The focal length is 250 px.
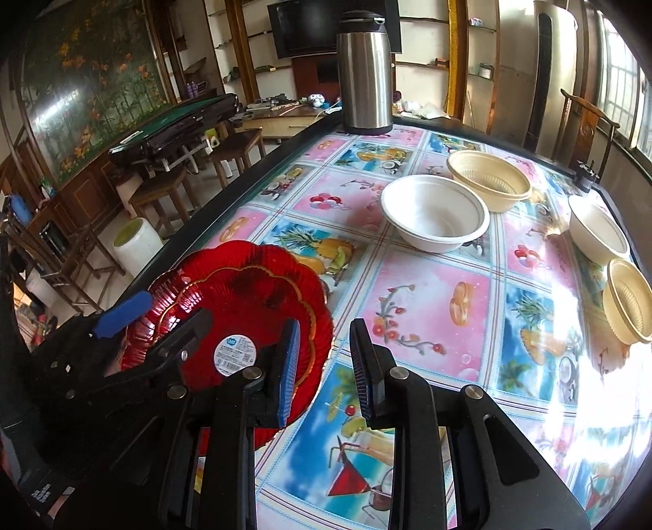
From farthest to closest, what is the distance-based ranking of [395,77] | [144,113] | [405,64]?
[144,113]
[395,77]
[405,64]

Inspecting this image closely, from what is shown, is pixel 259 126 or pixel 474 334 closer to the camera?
pixel 474 334

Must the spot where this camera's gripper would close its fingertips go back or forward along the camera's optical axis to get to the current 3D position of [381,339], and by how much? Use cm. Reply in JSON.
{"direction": "forward", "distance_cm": 8.7}

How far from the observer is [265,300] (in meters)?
0.250

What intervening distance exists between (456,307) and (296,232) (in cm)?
20.8

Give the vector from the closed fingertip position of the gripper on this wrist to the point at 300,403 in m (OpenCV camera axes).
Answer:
(-0.016, 0.051, 0.015)

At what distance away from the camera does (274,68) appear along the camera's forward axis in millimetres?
2048

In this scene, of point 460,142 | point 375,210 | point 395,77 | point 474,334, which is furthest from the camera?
point 395,77

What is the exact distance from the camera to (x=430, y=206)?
30.7cm

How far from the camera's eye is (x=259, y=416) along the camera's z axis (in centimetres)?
6.7

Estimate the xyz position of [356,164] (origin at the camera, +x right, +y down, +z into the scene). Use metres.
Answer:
(0.060, -0.184, 0.424)

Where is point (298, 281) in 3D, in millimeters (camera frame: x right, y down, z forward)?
(-21, 12, 222)

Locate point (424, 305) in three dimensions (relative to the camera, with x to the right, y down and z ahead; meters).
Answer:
(0.099, 0.038, 0.231)

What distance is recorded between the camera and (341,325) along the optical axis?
230mm

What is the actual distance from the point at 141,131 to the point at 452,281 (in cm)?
220.2

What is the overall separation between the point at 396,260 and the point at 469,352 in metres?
0.127

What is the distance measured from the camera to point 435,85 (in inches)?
64.59

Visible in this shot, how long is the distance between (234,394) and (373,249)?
0.241 metres

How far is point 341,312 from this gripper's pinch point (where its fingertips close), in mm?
111

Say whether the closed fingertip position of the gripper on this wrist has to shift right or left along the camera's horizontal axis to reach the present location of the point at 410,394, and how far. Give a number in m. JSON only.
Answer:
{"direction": "right", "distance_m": 0.025}

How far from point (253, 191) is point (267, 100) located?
267.1 cm

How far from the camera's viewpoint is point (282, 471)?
0.147 meters

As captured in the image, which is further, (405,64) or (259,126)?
(259,126)

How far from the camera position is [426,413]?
0.058 meters

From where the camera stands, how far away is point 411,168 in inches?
15.86

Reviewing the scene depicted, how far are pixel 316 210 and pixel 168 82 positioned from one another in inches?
132.99

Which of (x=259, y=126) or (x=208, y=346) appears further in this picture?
(x=259, y=126)
